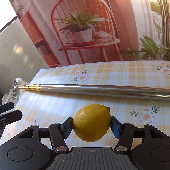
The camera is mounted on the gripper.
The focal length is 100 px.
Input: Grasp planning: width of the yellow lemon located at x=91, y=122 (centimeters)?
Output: 4.6 cm.
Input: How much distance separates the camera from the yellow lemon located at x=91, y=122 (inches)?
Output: 4.4 in.
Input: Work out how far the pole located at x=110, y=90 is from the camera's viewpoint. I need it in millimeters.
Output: 227 mm.
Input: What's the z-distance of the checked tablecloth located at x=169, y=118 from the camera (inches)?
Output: 6.4 in.
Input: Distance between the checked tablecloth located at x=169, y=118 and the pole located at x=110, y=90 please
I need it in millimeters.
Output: 147 mm.
